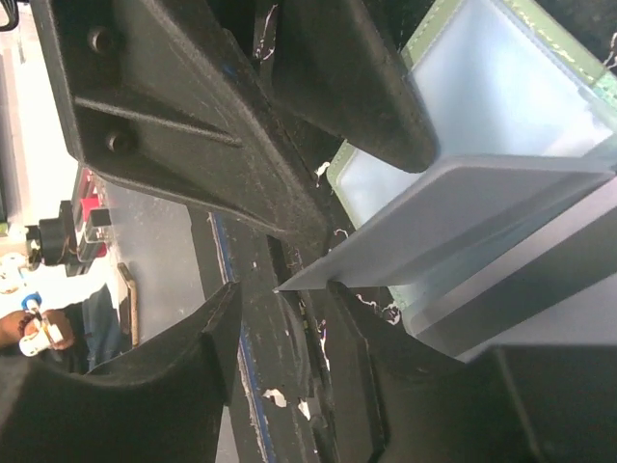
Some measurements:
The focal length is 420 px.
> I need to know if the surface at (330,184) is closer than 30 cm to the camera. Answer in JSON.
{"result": true}
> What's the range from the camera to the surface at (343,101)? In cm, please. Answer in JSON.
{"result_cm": 15.7}
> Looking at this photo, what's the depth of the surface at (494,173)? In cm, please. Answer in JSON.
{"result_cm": 9.0}
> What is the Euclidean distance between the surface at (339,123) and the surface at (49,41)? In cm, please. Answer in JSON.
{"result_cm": 9.8}
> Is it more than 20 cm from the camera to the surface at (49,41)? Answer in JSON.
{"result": false}
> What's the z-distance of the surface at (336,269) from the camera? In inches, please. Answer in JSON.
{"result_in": 5.3}
